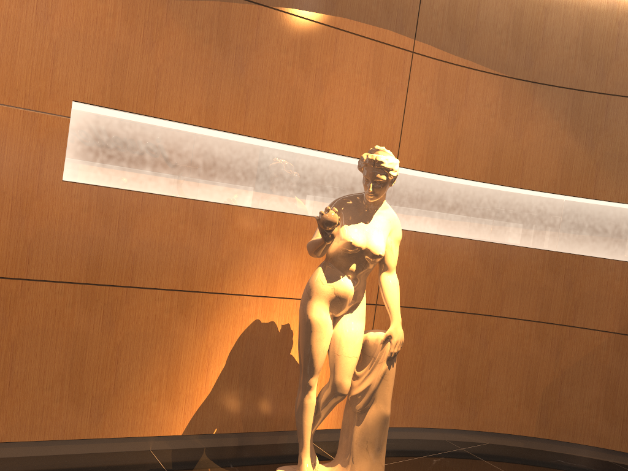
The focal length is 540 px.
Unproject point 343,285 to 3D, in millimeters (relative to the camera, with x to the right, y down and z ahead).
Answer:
(151, 253, 2754)

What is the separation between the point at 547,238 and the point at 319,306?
2.01 metres

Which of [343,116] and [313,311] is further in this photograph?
[343,116]

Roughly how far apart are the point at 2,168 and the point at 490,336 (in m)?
3.19

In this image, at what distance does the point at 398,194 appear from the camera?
11.8 feet

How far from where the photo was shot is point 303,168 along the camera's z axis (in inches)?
130

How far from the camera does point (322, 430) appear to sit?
140 inches

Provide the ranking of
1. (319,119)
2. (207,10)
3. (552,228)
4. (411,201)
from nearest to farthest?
(207,10) < (319,119) < (411,201) < (552,228)

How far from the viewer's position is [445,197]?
12.2 ft

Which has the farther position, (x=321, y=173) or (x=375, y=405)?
(x=321, y=173)

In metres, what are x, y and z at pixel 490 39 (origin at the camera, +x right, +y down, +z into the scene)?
(1.21, -1.34, 3.73)

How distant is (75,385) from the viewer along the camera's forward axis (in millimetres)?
2851

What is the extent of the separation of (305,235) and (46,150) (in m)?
1.49

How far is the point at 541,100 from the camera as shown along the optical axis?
12.5 feet

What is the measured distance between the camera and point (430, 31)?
141 inches

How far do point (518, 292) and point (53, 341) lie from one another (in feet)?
9.82

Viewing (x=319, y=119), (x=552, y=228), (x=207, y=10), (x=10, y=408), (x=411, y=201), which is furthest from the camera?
(x=552, y=228)

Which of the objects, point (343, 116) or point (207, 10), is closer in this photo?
point (207, 10)

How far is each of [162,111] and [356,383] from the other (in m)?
1.79

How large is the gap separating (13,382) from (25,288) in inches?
18.8

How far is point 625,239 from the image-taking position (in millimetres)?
3854

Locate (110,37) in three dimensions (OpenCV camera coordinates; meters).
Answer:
(-1.04, -1.01, 2.78)

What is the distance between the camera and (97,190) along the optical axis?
2.81m
